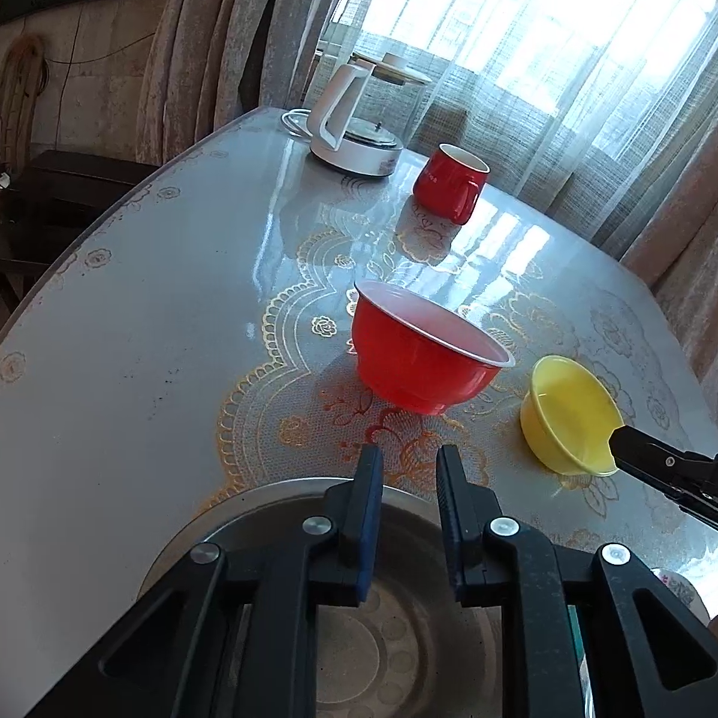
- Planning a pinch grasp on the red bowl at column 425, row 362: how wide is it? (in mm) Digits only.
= 93
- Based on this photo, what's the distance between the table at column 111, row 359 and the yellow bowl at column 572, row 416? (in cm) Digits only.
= 39.4
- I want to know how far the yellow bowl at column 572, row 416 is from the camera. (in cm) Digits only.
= 33.4
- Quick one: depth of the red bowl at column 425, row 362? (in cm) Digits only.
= 20.7
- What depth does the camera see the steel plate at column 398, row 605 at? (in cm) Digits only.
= 17.1
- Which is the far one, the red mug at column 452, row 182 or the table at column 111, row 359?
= red mug
